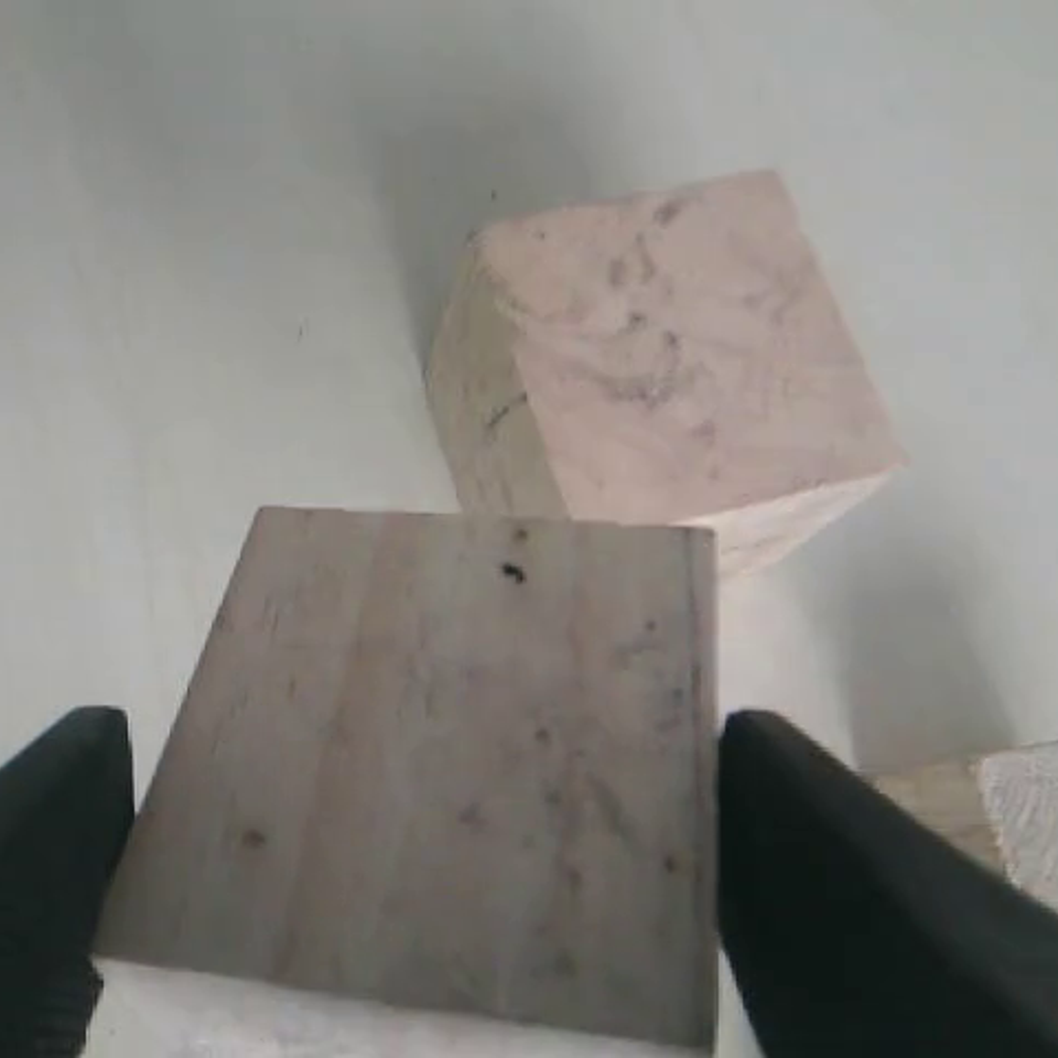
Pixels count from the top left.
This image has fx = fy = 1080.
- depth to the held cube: 11.9 cm
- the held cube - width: 6.1 cm
